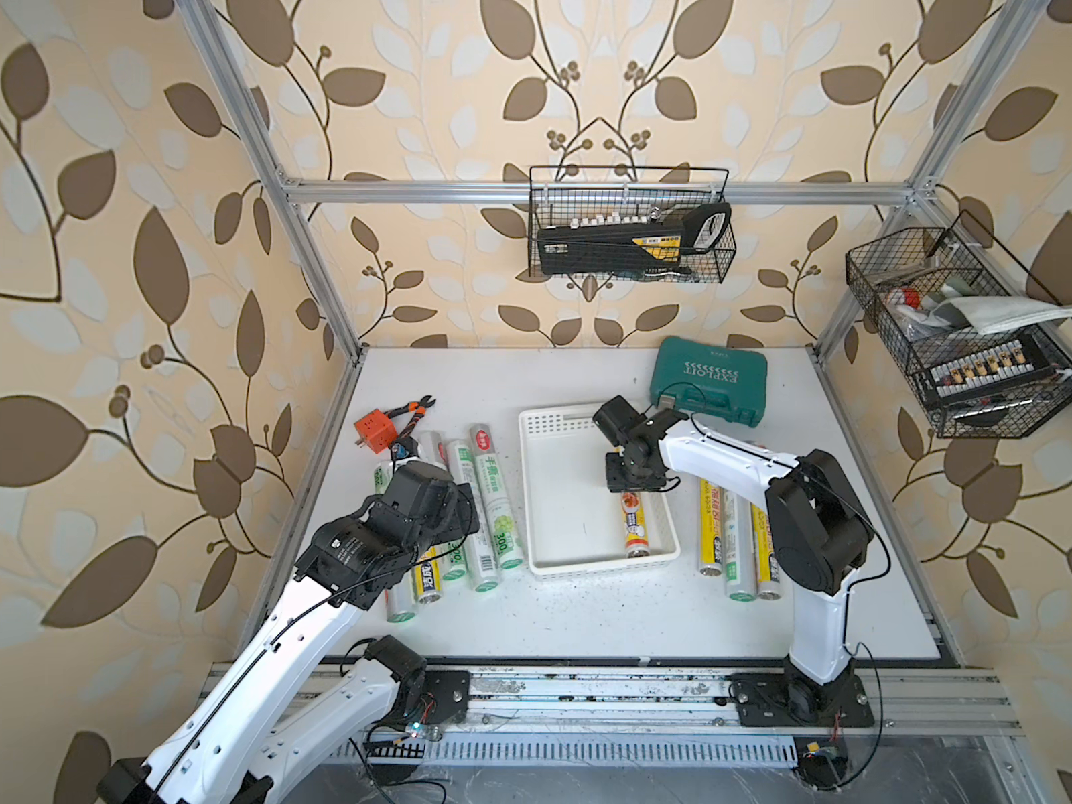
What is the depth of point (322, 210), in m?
0.987
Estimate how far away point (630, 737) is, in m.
0.724
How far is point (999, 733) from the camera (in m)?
0.729
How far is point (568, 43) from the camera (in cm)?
76.4
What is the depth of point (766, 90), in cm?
81.2
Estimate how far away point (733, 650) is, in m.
0.806
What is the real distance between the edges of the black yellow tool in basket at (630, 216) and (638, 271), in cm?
9.3
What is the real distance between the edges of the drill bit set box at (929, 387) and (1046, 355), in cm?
13.0
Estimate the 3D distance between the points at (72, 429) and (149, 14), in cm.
55.8
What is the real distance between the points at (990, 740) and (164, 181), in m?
1.434
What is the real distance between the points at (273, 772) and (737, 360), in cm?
106.5
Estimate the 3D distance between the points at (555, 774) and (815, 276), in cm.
106.4
